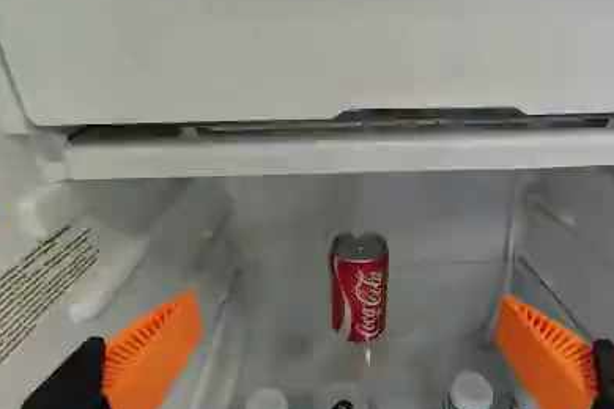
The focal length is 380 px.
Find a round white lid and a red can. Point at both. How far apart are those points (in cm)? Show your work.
Round white lid: pixel (469, 390), depth ~ 37.1 cm
Red can: pixel (358, 261), depth ~ 36.8 cm
Difference in the image plane ~ 16.9 cm
Depth difference = 37.1 - 36.8 = 0.3 cm
Total distance = sqrt(difference in the image plane**2 + depth difference**2) = sqrt(16.9**2 + 0.3**2) = 16.9 cm
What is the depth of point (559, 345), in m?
0.140
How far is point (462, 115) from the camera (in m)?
0.177
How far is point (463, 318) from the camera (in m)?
0.563
